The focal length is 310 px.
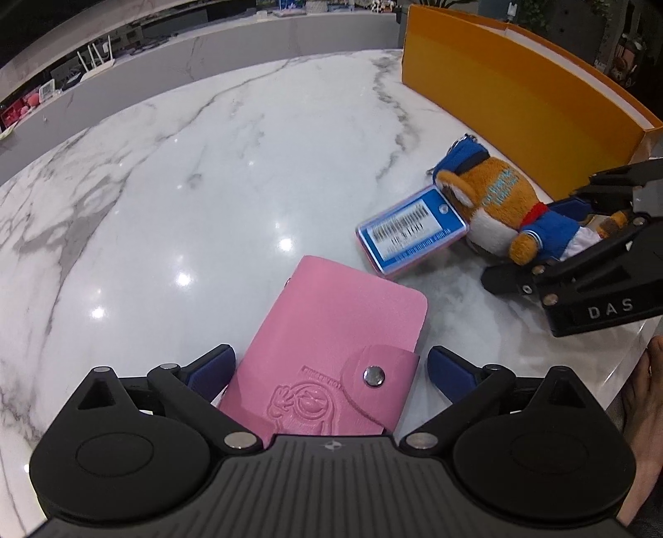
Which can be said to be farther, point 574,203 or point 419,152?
point 419,152

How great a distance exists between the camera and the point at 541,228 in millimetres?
159

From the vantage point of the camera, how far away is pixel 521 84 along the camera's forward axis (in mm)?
211

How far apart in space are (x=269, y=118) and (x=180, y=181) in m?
0.13

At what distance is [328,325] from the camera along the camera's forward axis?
0.437ft

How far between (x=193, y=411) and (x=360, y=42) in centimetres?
188.8

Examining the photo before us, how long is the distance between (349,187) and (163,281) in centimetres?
16.5

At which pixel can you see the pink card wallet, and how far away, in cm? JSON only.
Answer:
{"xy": [332, 331], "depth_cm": 13.2}

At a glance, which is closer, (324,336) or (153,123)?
(324,336)

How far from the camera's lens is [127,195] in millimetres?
255

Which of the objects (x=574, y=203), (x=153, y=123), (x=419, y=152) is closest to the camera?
(x=574, y=203)

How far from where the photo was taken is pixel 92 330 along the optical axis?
0.18 m

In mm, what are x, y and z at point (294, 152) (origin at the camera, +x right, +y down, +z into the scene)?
(-34, -113, 279)

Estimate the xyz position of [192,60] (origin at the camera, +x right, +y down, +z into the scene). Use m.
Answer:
(-0.659, -1.009, 1.108)

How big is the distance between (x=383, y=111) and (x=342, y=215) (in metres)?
0.18

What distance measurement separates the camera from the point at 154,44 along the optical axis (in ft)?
3.49

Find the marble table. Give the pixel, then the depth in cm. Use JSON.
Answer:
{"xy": [207, 166], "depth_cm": 27.2}

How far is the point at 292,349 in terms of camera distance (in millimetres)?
127

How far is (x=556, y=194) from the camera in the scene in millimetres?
238
